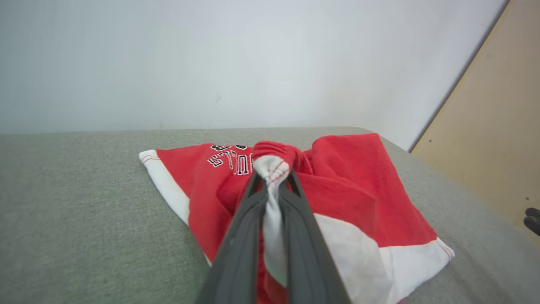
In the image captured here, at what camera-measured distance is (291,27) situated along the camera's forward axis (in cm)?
48.0

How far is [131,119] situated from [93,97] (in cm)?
7.2

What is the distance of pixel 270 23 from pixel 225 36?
10.9 centimetres

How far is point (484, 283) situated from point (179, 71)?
1.902 ft

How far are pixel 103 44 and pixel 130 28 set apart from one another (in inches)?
2.05

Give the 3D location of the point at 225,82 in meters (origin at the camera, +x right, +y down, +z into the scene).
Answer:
(-0.102, -0.187, 0.480)

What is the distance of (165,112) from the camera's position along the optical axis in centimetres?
44.6

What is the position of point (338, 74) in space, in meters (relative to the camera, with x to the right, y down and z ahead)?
(0.208, -0.263, 0.609)

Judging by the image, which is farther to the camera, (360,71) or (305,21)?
(360,71)

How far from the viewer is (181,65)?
1.361 ft

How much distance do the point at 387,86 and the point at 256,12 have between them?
53.8 cm

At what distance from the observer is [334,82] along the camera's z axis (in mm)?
614

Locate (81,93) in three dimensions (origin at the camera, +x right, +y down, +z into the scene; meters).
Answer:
(-0.334, -0.121, 0.351)

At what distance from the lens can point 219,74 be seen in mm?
463

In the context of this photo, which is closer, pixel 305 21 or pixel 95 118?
pixel 95 118

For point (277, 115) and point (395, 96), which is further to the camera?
point (395, 96)

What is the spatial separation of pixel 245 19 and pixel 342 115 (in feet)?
1.439

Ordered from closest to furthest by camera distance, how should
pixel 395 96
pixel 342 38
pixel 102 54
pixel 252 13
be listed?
pixel 102 54 < pixel 252 13 < pixel 342 38 < pixel 395 96

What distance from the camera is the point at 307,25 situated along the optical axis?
0.494 meters

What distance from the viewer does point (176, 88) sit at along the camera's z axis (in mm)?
434

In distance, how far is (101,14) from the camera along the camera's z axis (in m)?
0.312

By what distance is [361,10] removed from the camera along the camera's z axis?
0.526 meters

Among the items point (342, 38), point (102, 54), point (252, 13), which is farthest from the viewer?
point (342, 38)
